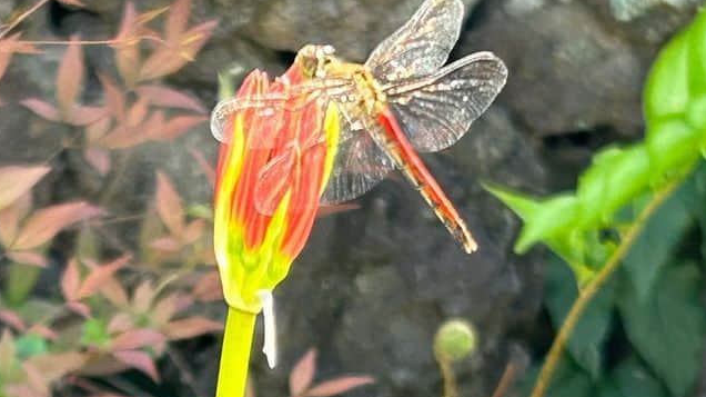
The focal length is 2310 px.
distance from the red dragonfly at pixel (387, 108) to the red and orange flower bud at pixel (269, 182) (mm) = 110
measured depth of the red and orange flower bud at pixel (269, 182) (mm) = 402
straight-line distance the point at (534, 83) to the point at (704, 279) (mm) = 89
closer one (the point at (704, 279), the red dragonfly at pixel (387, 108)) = red dragonfly at pixel (387, 108)
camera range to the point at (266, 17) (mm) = 711
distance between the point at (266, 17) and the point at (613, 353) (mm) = 173
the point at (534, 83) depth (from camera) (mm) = 744
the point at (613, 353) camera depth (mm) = 787
